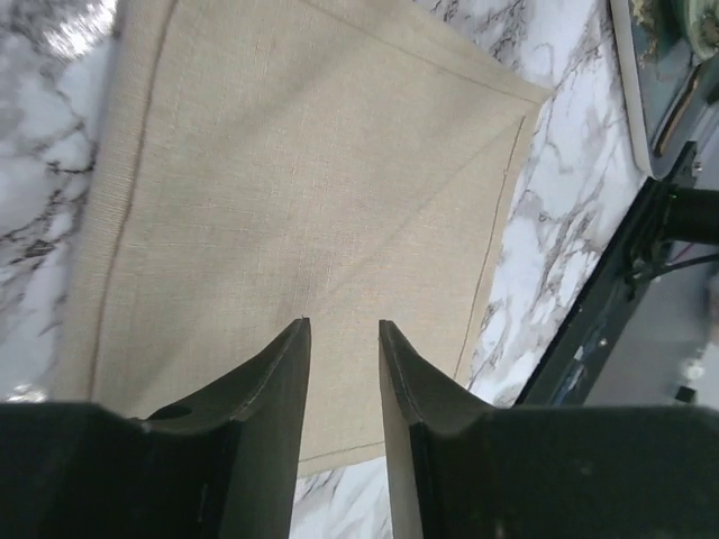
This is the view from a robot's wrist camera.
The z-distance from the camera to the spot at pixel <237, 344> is 19.6 centimetres.
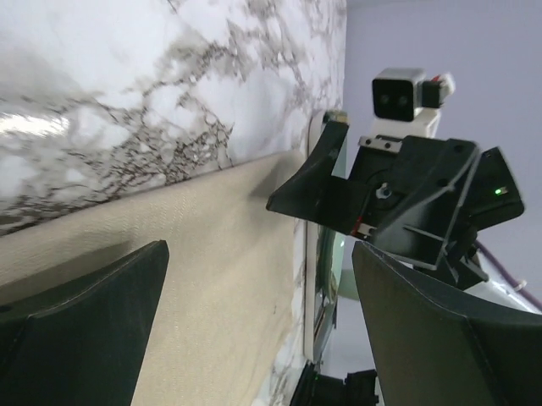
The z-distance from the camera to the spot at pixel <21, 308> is 7.4 centimetres.
